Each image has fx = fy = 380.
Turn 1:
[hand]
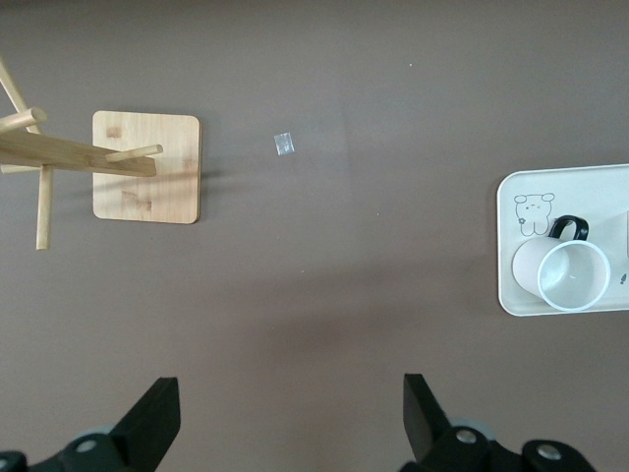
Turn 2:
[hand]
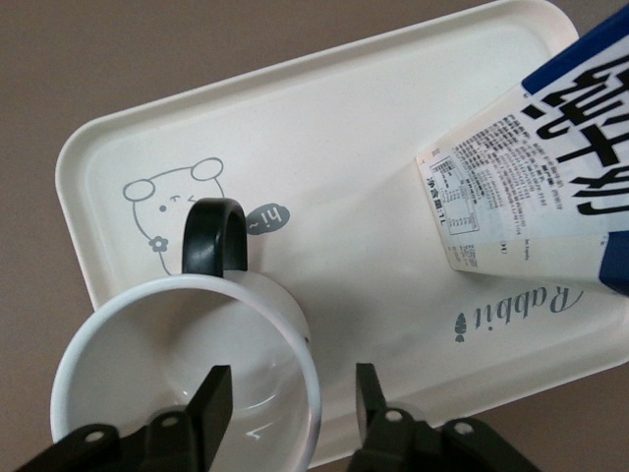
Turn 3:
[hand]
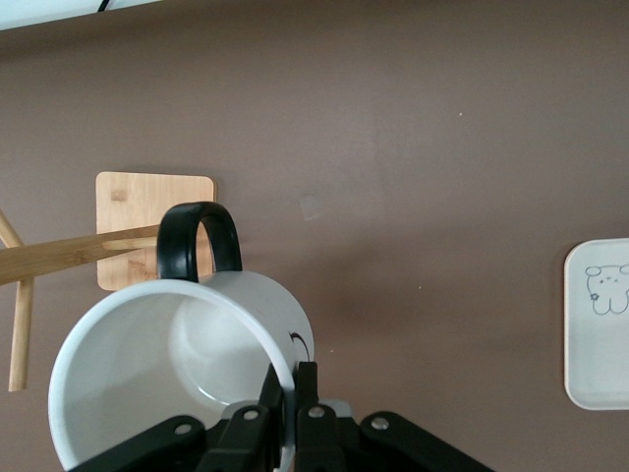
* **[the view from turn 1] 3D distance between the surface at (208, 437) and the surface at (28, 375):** 12 inches
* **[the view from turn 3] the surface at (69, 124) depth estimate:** 20 inches
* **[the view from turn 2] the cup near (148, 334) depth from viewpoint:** 7 inches
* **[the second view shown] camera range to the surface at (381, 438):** 4 inches
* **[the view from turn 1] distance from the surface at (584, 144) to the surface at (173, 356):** 28 inches
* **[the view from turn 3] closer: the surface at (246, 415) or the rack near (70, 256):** The surface at (246, 415)
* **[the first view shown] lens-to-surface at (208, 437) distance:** 25 inches
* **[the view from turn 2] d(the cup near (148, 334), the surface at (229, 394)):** 2 inches
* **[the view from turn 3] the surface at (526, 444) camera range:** 20 inches
